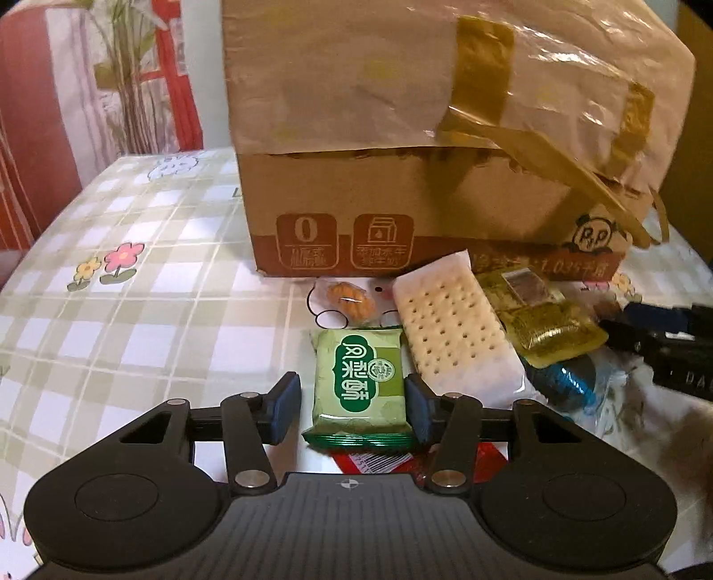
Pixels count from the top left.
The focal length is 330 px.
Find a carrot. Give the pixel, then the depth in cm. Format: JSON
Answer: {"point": null, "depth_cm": null}
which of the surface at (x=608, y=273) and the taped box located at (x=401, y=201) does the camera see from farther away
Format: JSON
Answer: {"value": "surface at (x=608, y=273)"}
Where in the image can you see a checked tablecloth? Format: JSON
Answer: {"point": [133, 312]}
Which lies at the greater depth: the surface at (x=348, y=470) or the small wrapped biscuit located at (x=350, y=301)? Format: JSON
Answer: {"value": "small wrapped biscuit located at (x=350, y=301)"}
